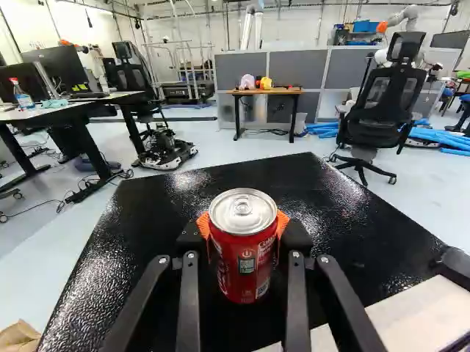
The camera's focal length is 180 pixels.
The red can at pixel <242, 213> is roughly 4.6 centimetres across.
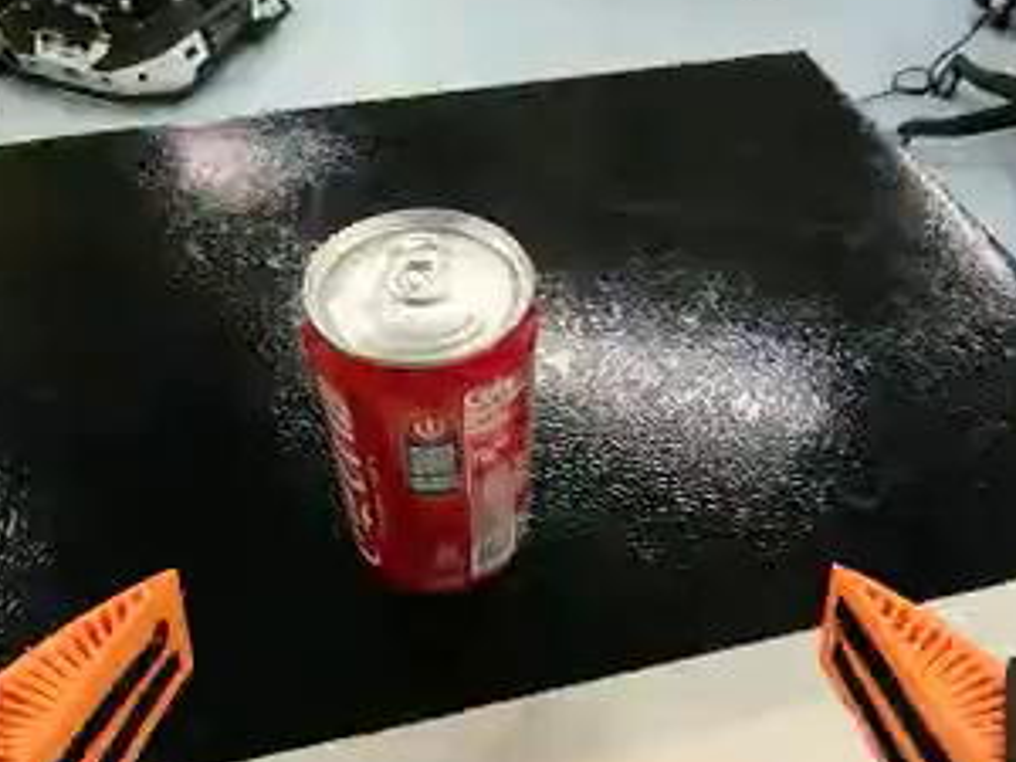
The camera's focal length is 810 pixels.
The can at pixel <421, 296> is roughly 5.1 centimetres across.
